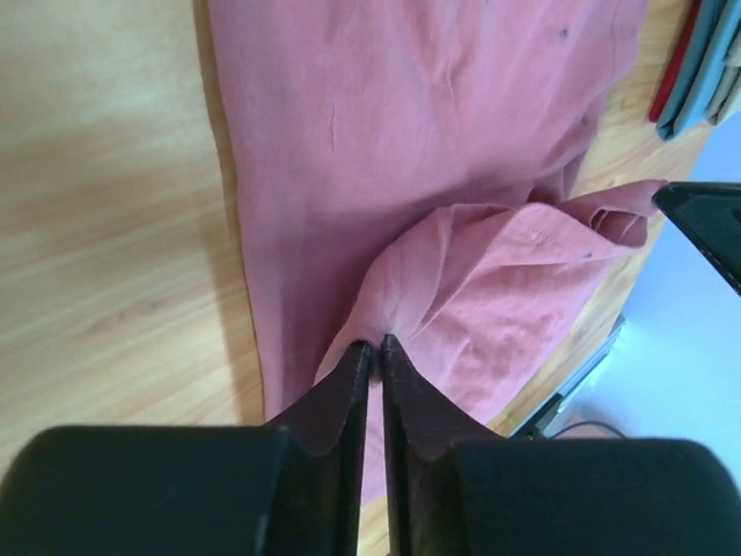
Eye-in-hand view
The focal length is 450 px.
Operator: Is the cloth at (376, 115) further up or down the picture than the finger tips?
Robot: The cloth at (376, 115) is further up in the picture.
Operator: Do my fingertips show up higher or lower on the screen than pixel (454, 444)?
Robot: The fingertips are higher in the picture.
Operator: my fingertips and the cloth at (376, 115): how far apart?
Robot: Looks like 7.7 cm.
